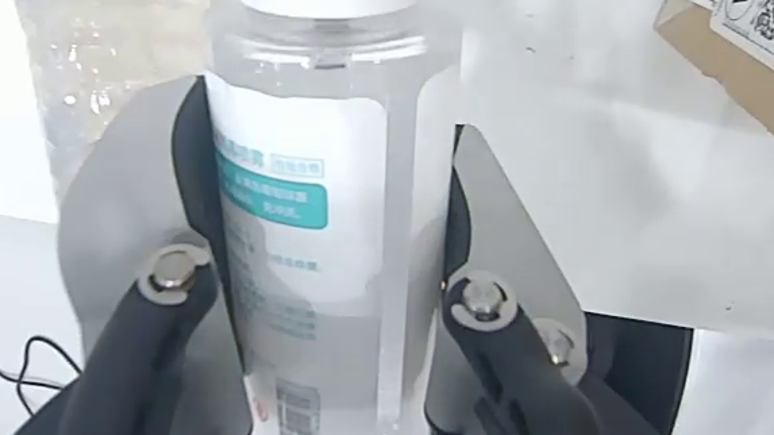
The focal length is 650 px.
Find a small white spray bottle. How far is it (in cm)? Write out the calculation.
Position in the image: (337, 76)
Opposite edges: (213, 50), (459, 57)
Apparent span = √((459 − 213)² + (57 − 50)²) = 246 px
Physical span ≈ 3.6 cm
Depth = focal length × physical span ÷ apparent span = 650 × 3.6 ÷ 246 = 9.5 cm
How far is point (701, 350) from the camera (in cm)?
64.5
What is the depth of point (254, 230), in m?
0.104
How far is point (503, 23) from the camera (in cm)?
25.0
